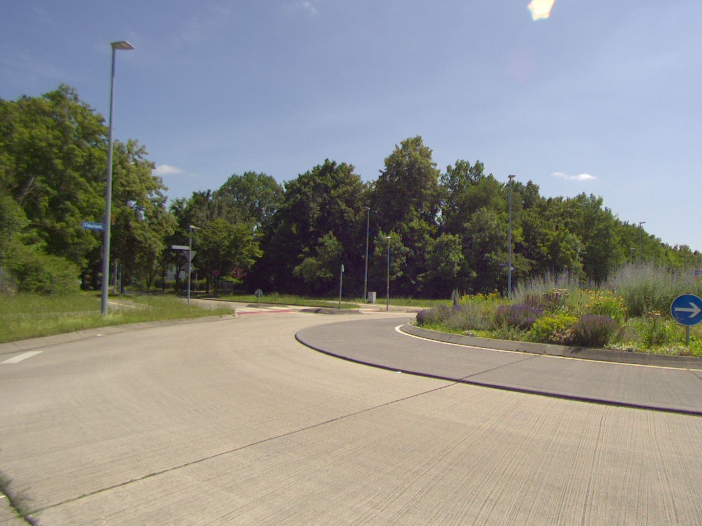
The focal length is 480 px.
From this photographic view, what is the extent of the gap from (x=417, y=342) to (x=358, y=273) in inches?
1740

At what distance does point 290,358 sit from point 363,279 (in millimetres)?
45251

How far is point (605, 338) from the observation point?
28.6ft

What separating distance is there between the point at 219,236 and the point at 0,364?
4684cm

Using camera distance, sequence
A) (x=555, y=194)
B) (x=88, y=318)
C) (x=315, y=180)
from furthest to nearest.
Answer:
(x=555, y=194) → (x=315, y=180) → (x=88, y=318)

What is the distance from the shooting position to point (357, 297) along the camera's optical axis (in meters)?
46.7

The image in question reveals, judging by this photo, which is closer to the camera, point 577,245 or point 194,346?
point 194,346

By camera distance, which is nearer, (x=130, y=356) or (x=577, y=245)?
(x=130, y=356)

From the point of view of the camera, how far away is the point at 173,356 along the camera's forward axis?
355 inches

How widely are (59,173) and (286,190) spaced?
98.3ft

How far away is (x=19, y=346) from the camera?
1042 cm

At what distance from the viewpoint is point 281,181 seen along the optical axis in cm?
7456

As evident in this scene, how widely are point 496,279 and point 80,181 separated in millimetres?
40559

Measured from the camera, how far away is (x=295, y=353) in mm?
9215

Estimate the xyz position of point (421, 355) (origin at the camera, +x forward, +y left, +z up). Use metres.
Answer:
(8.42, -1.26, -1.58)

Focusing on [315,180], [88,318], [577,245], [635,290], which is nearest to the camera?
[635,290]

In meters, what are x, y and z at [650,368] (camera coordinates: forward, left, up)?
(7.08, -4.71, -1.60)

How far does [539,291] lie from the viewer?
41.9 feet

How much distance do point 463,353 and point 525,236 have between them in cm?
5406

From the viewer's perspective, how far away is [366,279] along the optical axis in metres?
55.8

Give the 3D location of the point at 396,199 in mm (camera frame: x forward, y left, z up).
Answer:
(54886, -5330, 6929)

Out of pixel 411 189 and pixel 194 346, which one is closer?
pixel 194 346

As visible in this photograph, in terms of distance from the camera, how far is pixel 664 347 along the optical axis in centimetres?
836
